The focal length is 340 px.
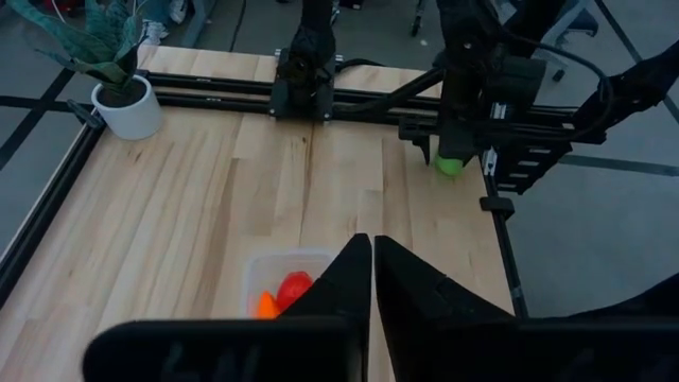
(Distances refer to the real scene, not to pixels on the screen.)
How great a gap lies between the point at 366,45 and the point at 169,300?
2.232m

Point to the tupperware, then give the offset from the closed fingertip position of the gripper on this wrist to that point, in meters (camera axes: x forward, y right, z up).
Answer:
(278, 278), offset (0.406, -0.105, -0.107)

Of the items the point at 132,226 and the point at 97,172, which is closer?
the point at 132,226

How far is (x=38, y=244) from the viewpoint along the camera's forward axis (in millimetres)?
510

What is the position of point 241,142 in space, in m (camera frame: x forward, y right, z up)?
(0.652, -0.191, 0.098)

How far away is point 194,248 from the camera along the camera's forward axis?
53.0cm

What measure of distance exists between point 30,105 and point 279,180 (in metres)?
1.951

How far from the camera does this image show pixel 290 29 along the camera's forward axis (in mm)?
2327

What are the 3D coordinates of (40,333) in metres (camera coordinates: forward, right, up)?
(0.447, -0.396, -0.183)

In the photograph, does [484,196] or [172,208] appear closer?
[172,208]

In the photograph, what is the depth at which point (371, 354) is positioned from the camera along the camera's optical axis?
473 mm

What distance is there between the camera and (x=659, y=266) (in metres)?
1.516

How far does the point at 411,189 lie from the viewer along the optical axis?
2.059 feet

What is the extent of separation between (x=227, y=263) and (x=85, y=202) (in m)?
0.263

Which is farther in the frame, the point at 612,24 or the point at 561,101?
the point at 612,24

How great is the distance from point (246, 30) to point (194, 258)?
2.159 m

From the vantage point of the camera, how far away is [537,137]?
711mm

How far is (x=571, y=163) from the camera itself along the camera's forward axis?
1808 mm
